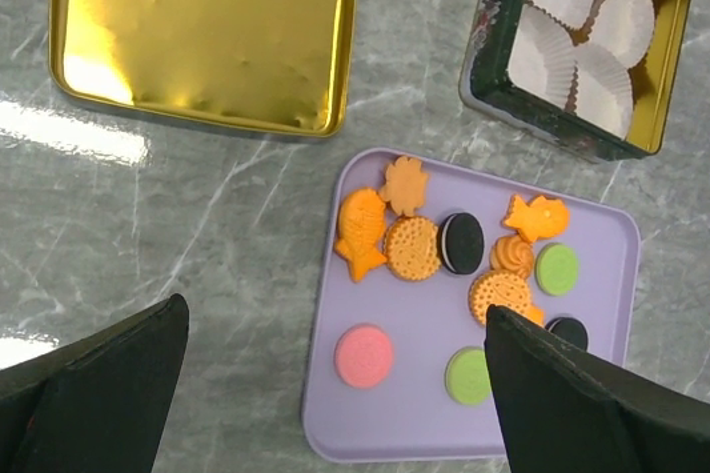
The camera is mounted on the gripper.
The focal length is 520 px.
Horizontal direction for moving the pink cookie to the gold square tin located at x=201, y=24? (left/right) left
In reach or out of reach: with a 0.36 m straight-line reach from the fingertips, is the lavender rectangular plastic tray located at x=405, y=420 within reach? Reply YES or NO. YES
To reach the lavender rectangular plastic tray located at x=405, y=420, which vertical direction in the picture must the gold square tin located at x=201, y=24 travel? down
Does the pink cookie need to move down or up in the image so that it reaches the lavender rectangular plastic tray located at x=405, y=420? down
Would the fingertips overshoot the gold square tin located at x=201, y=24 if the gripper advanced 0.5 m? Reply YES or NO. YES
